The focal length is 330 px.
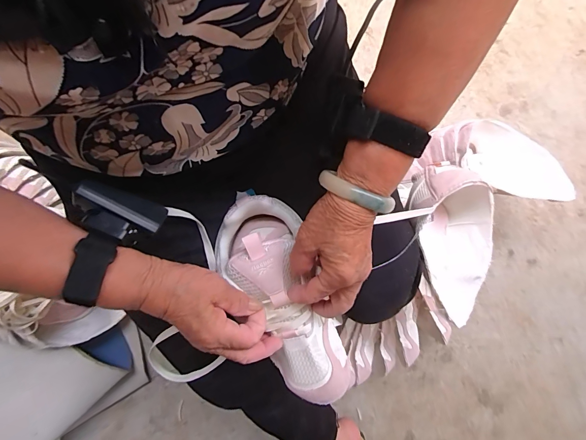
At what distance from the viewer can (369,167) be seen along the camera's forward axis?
24.5 cm

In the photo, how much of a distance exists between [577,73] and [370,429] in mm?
957

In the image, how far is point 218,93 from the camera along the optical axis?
0.255 meters

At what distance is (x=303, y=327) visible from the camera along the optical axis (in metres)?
0.327

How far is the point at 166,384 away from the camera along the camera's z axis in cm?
68.3

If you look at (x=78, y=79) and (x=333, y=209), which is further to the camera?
(x=333, y=209)

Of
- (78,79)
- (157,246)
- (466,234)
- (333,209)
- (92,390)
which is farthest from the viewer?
(92,390)

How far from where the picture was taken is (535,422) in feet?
2.168

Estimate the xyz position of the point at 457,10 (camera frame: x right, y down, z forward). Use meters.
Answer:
(0.098, -0.125, 0.197)

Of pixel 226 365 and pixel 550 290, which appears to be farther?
pixel 550 290

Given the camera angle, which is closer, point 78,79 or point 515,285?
point 78,79

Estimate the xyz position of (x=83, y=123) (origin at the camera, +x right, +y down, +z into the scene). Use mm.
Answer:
(-160, -73, 251)

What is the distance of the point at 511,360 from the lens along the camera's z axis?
0.687m

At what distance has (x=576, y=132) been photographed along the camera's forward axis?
2.522ft

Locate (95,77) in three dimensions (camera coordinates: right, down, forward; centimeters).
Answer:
(-11.5, -8.3, 19.2)

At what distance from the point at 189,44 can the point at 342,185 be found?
14.2 centimetres

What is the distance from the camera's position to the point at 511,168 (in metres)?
0.611

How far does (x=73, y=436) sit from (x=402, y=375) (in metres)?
0.678

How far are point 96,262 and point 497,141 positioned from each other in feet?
2.240

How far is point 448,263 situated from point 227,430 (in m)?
0.535

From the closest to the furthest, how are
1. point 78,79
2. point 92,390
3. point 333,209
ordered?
point 78,79 → point 333,209 → point 92,390

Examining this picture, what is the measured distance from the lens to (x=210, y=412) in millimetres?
666

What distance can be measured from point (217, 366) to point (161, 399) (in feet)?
1.397
